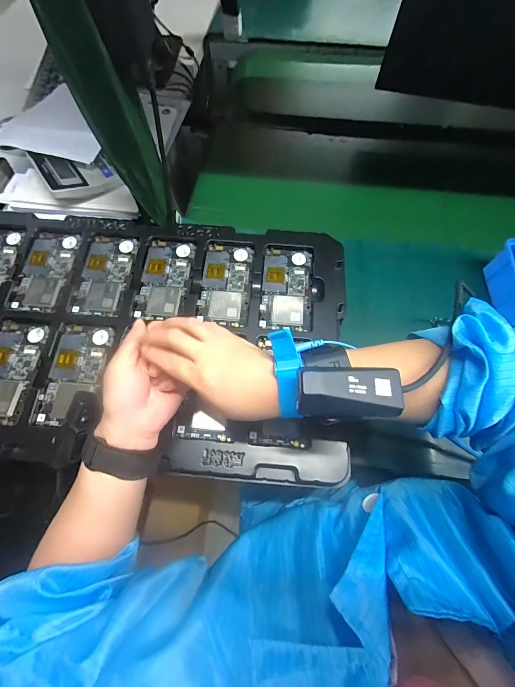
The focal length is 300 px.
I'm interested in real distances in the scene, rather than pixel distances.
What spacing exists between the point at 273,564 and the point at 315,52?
3.321 feet

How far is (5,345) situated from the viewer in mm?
377

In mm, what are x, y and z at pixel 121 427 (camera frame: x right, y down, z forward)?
(-120, 74, 267)

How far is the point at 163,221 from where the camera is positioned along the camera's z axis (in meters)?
0.451

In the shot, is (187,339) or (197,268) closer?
(187,339)

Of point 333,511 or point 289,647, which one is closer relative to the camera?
point 289,647

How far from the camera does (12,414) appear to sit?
34.6cm

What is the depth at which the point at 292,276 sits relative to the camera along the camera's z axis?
16.44 inches

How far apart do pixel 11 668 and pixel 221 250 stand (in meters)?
0.438

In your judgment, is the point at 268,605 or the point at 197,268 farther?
the point at 197,268

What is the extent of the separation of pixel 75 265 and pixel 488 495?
51.8 centimetres

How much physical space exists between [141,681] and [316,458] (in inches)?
8.52

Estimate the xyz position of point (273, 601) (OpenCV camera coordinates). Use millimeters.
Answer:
(12, 184, 216)

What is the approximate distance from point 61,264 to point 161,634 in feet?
1.409

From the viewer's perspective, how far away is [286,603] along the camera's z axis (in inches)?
8.34

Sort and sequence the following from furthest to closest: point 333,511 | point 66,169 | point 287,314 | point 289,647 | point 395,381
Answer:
point 66,169
point 287,314
point 333,511
point 395,381
point 289,647

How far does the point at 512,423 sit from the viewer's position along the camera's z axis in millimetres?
208

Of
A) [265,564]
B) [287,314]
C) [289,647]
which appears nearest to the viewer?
[289,647]

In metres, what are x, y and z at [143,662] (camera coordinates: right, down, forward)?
(-0.066, 0.183, 0.173)

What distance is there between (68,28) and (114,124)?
78 mm

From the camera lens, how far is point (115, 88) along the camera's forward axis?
0.317 m

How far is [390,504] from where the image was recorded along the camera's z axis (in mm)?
254

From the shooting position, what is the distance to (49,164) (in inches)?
18.71
